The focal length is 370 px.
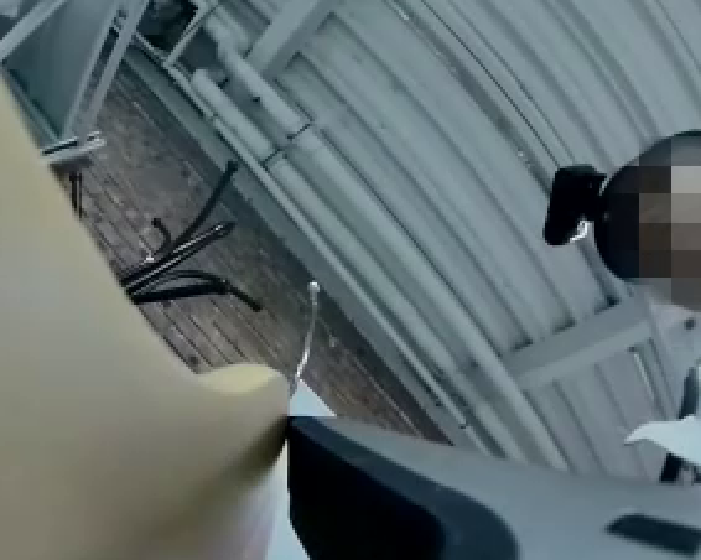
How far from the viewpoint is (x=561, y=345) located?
70.53 inches

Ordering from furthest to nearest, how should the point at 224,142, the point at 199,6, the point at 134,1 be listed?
the point at 224,142
the point at 199,6
the point at 134,1

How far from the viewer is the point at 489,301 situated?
6.217 ft

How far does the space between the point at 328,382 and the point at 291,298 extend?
1.201 ft

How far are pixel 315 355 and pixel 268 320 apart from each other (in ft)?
0.813

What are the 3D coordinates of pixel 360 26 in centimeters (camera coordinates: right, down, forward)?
(9.5, -107.6, 141.9)

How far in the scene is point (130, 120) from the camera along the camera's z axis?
1.256m

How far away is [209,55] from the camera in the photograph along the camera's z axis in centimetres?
141.2

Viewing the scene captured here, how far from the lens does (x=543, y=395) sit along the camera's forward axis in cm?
199.1

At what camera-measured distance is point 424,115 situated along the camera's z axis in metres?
1.552

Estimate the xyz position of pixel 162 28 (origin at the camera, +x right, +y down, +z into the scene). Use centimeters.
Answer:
(-86.0, -123.9, 141.2)

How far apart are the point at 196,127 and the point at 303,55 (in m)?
0.609

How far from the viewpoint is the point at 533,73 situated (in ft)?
4.385

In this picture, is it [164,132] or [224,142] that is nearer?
[164,132]

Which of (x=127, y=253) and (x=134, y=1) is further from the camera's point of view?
(x=127, y=253)

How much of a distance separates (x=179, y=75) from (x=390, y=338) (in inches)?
57.51

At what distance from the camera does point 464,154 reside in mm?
1593

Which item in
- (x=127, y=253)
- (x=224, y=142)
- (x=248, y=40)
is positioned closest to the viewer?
(x=127, y=253)

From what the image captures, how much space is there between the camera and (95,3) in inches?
24.55

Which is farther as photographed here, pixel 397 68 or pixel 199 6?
pixel 397 68

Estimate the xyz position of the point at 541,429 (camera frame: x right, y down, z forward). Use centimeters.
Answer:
(90.5, 69.5, 172.2)

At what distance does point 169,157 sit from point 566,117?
5.282 feet

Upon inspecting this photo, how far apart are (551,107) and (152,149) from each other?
1.608m
